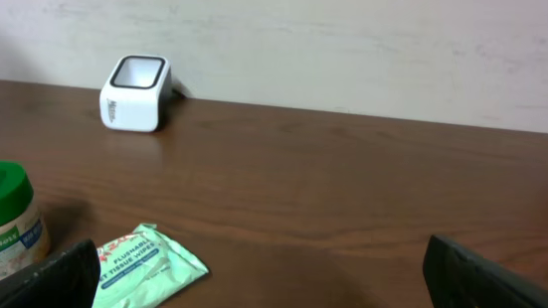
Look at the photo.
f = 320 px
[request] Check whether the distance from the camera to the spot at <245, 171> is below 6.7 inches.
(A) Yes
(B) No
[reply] B
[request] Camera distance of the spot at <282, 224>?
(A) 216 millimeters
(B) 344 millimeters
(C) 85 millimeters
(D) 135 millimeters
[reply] B
